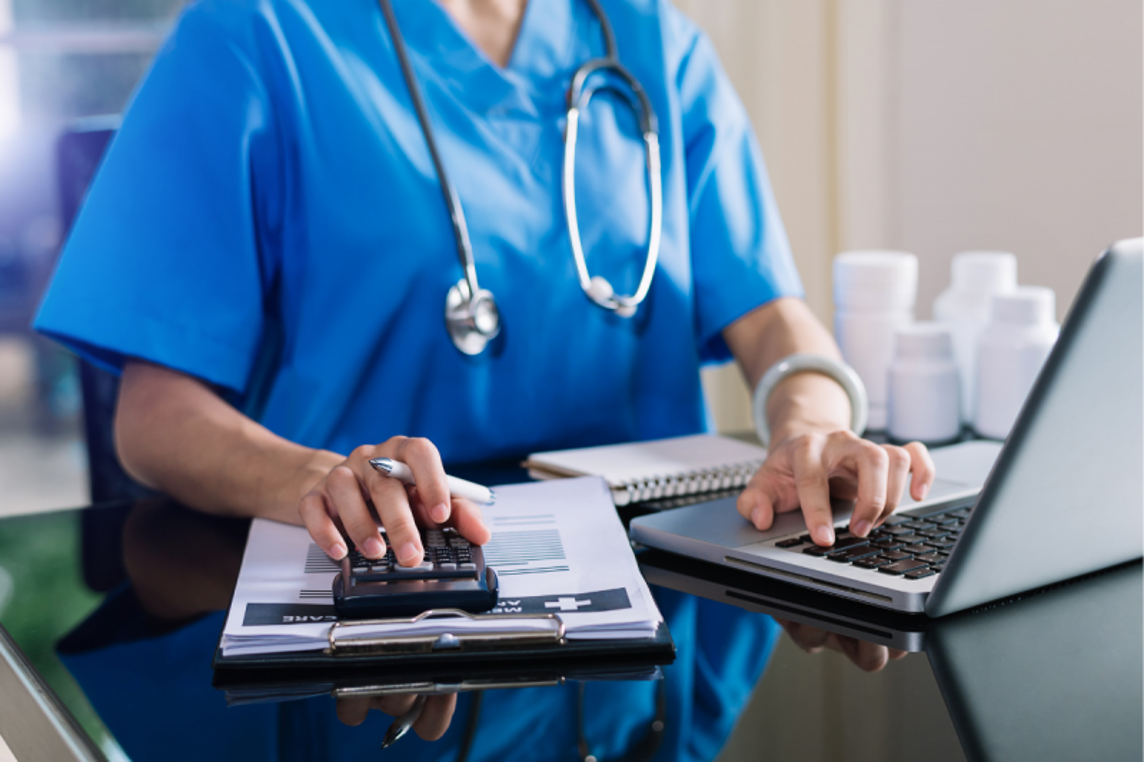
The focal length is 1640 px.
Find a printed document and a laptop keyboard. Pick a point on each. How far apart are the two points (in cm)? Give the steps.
Printed document: at (522, 553), depth: about 89.7 cm
Laptop keyboard: at (893, 545), depth: about 90.3 cm
Difference across the image: about 20.4 cm
Depth difference = 90.3 - 89.7 = 0.6 cm
Distance = sqrt(difference across the image^2 + depth difference^2) = sqrt(20.4^2 + 0.6^2) = 20.4 cm
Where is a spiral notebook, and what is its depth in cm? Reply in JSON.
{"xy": [655, 466], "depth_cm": 112.2}
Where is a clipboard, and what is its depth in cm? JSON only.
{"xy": [452, 648], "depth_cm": 77.8}
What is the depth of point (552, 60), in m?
1.341
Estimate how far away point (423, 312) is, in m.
1.242
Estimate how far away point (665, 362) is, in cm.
136.5
